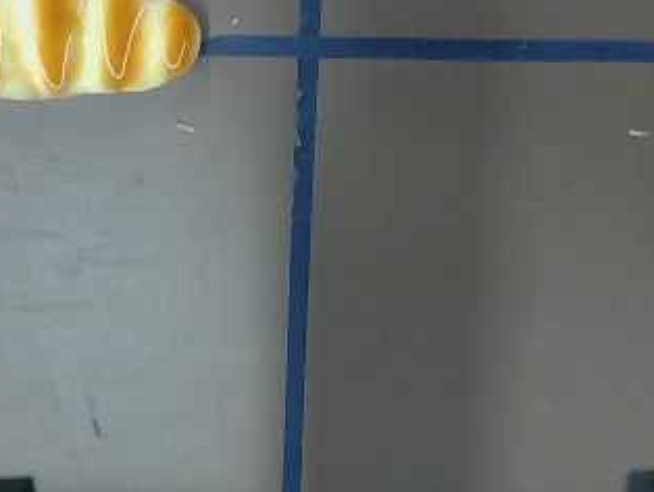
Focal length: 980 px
The point at (378, 153) has a depth from the camera of 47.2 centimetres.
The point at (565, 186) is at a depth of 48.3 centimetres.
From the point at (325, 38) to the point at (261, 417) it is 19.4 centimetres.
In this image, the depth of the point at (369, 111) is roughly 46.6 centimetres.
The point at (325, 38) has a depth from the camera of 45.6 centimetres.
Along the camera's viewing axis, the point at (405, 9) is 45.6 centimetres out.
